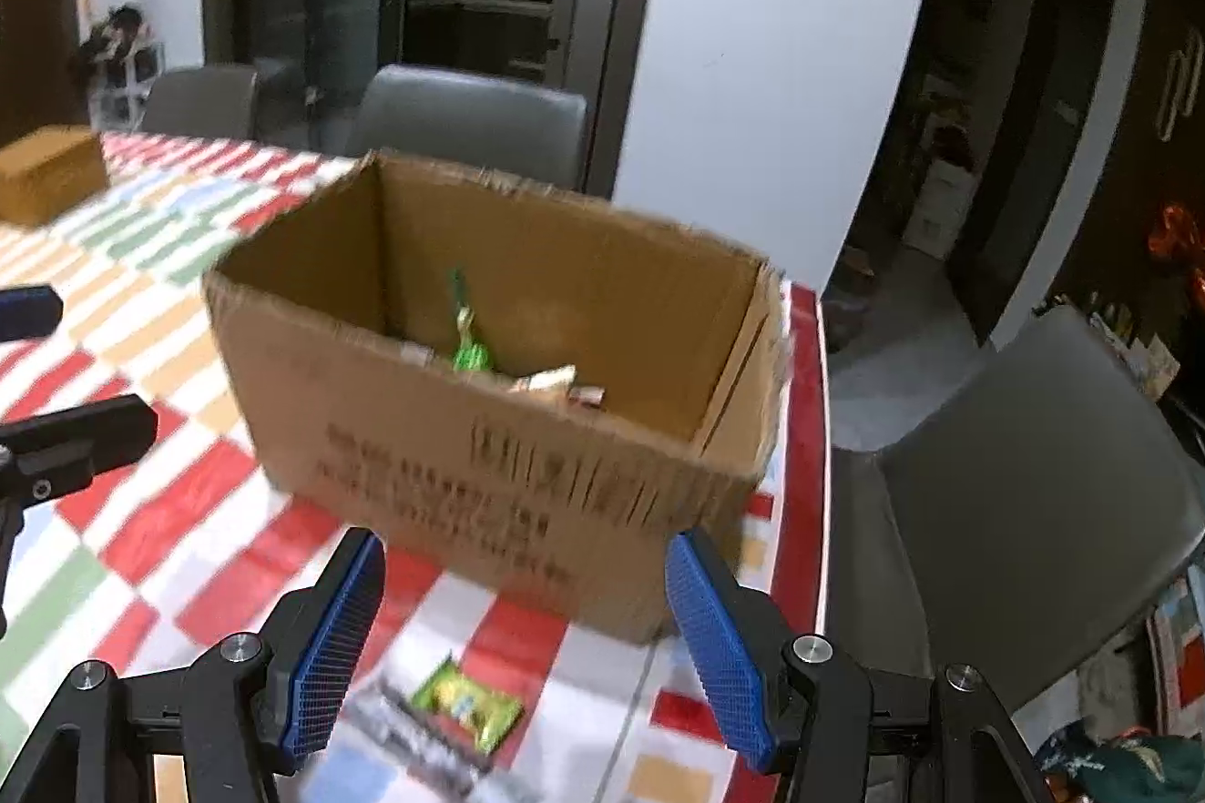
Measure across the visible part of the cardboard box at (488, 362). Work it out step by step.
Real size: about 19.9 cm
Opposite edges: (429, 558), (543, 184)
Size in pixels = sqrt((543 - 429)^2 + (558 - 184)^2) = 391 px
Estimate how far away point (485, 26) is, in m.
2.963
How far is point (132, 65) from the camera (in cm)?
147.8
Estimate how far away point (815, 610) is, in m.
0.276
